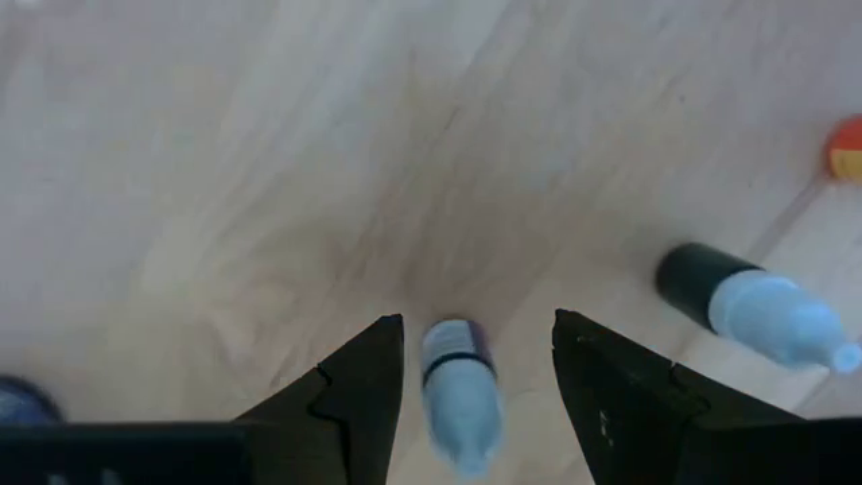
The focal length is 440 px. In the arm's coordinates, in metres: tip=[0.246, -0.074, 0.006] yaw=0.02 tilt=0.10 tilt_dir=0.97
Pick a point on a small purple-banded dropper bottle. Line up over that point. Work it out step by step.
Small purple-banded dropper bottle: at (458, 391)
Going straight down, the gripper lands at: (475, 322)
Error right in the picture ≈ -0.007 m
Error up in the picture ≈ -0.006 m
Picture right, in the arm's axes = (cos(yaw), sin(yaw)) = (cos(0.02), sin(0.02)) = (1.000, 0.020)
Picture up, in the arm's axes = (-sin(yaw), cos(yaw)) = (-0.020, 1.000)
Move = error right × picture right + error up × picture up = -0.007 × (1.000, 0.020) + (-0.006) × (-0.020, 1.000) = (-0.007, -0.006) m
Goal = tip + move = (0.246, -0.074) + (-0.007, -0.006) = (0.239, -0.080) m
Length of the move = √((-0.007)² + (-0.006)²) = 0.009 m
Already lined up (within 0.02 m)? 0.009 < 0.02, so yes
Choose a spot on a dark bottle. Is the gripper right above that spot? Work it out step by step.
Dark bottle: at (754, 297)
Going straight down, the gripper lands at: (475, 322)
Error right in the picture ≈ 0.056 m
Error up in the picture ≈ 0.012 m
Picture right, in the arm's axes = (cos(yaw), sin(yaw)) = (cos(0.02), sin(0.02)) = (1.000, 0.020)
Picture up, in the arm's axes = (-sin(yaw), cos(yaw)) = (-0.020, 1.000)
Move = error right × picture right + error up × picture up = 0.056 × (1.000, 0.020) + 0.012 × (-0.020, 1.000) = (0.056, 0.013) m
Goal = tip + move = (0.246, -0.074) + (0.056, 0.013) = (0.302, -0.061) m
Length of the move = √(0.056² + 0.013²) = 0.057 m
Lined up (within 0.02 m)? 0.057 ≥ 0.02, so no
